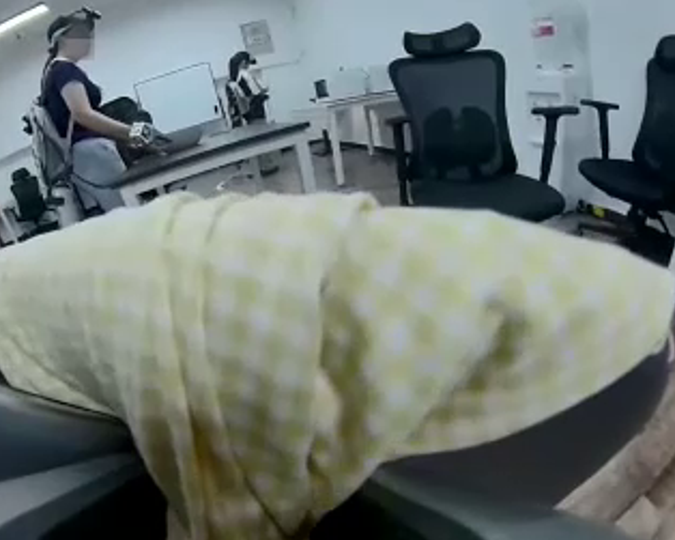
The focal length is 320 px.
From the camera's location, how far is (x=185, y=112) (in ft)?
13.537

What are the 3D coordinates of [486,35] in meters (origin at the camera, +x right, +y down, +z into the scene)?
(1.133, -1.629, 2.081)

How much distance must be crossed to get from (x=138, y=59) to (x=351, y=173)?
3.435 meters

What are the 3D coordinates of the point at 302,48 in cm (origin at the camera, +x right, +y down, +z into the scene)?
(-37.4, -340.1, 455.4)

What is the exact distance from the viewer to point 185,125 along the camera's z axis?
4.190 meters

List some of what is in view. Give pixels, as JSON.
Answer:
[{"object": "clothing", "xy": [332, 315]}]

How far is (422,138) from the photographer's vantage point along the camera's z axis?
1.387 meters

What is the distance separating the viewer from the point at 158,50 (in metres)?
3.663

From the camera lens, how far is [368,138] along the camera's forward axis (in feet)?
12.854

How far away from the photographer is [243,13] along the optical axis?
4.027 m

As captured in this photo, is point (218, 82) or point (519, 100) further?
point (218, 82)

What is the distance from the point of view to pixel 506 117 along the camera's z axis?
1.351 meters

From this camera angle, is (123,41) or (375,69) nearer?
(375,69)

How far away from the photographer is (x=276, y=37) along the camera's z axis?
14.315 ft

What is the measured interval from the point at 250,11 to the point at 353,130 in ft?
7.848

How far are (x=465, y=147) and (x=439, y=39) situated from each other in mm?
512

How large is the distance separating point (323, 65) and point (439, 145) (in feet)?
12.215

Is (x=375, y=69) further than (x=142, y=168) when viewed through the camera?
Yes
